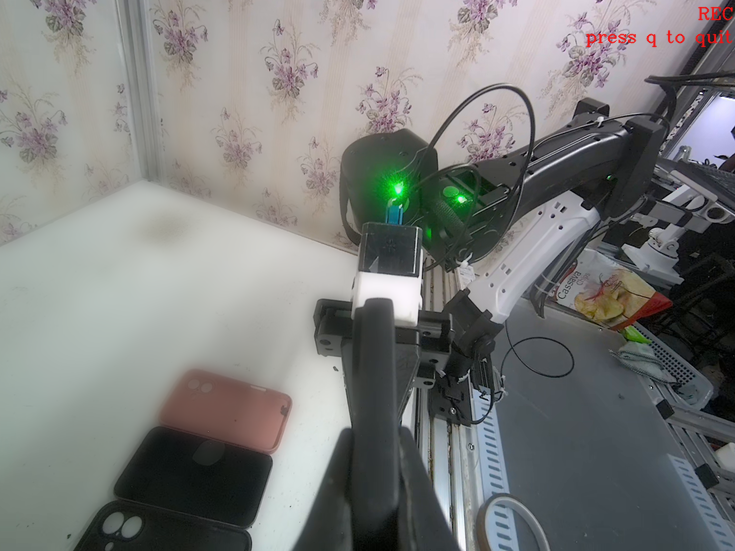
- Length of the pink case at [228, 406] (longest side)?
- 15.4 cm or so.
